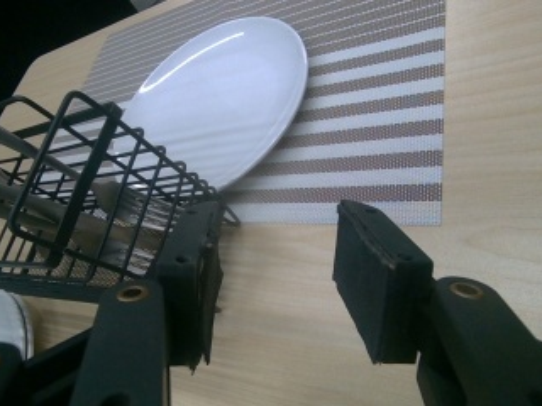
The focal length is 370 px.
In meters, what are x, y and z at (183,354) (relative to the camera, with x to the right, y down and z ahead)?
(-0.019, 0.032, 0.077)

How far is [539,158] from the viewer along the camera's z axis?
7.88 inches

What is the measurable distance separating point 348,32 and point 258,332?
0.796ft

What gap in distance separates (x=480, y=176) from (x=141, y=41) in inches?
17.10

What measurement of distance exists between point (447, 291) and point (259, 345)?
0.168 meters

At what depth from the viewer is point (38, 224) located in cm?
19.6

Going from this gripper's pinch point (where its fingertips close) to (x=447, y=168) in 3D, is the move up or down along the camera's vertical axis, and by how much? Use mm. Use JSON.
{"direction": "up", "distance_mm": 27}

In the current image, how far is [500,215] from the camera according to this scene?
0.196 m

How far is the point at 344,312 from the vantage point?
8.14 inches

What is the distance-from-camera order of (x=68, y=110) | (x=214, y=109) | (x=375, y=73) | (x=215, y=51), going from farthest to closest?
1. (x=68, y=110)
2. (x=215, y=51)
3. (x=214, y=109)
4. (x=375, y=73)

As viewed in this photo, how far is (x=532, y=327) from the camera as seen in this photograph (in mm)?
170

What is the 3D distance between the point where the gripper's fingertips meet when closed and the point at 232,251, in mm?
150

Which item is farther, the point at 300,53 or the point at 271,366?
the point at 300,53

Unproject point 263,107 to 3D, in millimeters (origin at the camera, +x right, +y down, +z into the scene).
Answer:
(-7, -78, 301)

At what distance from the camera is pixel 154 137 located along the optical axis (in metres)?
0.348

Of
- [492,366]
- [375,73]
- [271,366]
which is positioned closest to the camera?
[492,366]

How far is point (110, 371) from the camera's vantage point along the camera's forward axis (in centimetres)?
5.0

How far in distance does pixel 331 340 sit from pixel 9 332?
284 millimetres

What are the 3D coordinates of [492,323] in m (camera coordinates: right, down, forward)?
(0.035, 0.020, 0.062)

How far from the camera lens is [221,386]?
0.217 metres

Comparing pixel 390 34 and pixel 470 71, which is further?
pixel 390 34

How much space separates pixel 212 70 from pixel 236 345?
0.257 meters

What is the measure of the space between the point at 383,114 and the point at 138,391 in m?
0.242

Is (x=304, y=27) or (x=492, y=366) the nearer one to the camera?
(x=492, y=366)

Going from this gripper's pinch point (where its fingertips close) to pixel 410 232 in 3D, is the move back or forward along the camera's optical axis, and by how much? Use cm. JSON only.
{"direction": "forward", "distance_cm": 9.8}

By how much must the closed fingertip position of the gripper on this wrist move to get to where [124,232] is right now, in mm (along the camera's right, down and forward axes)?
(-89, 11, 103)

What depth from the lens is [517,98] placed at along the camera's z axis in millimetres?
219
